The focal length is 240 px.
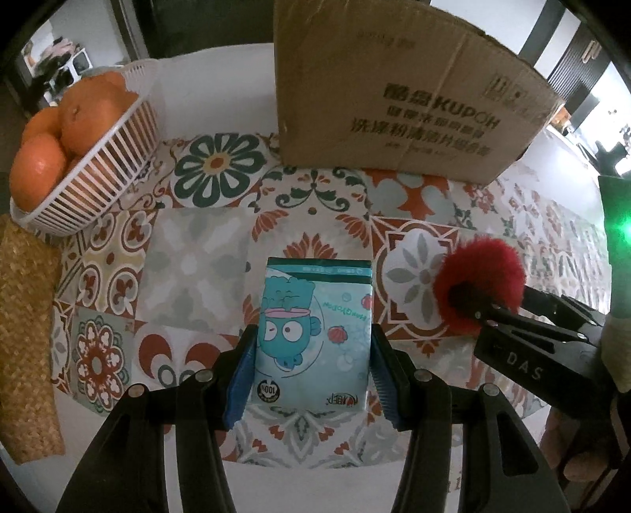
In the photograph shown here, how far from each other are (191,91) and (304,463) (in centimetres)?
44.1

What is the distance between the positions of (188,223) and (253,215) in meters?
0.058

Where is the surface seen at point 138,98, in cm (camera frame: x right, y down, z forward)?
(-15.5, -15.1, 13.2)

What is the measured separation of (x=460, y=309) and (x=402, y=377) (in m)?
0.092

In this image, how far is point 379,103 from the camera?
0.130m

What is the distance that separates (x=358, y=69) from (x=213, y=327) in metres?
0.194

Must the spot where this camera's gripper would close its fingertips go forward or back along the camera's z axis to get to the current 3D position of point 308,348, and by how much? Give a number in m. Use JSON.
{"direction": "back", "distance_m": 0.030}

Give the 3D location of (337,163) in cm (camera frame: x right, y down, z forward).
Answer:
(2.1, -9.0, 19.6)

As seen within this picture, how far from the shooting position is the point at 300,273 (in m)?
0.112

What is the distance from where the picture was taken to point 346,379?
0.316 ft

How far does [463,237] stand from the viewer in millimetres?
195

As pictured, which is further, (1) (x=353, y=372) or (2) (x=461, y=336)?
(2) (x=461, y=336)

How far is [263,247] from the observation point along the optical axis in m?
0.180

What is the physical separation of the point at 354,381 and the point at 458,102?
0.610ft

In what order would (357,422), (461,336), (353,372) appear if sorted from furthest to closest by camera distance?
(461,336) → (357,422) → (353,372)

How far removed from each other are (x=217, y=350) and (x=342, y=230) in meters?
0.131

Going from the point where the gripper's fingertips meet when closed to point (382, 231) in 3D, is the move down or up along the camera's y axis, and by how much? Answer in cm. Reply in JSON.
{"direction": "up", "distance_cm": 6.5}

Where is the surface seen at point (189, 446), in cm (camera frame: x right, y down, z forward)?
(-3.2, 4.7, 4.4)

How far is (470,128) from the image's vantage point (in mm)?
138

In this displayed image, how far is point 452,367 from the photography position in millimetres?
160

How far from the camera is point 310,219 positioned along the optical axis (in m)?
0.189

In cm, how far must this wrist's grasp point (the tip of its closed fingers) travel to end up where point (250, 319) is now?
5.5

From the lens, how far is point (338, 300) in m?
0.107

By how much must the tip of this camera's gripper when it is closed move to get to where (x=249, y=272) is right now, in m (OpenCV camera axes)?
(-0.046, -0.032, 0.043)

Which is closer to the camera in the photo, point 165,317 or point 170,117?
point 165,317

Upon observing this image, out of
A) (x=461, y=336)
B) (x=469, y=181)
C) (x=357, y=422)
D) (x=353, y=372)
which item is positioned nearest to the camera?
(x=353, y=372)

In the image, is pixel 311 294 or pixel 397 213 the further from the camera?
pixel 397 213
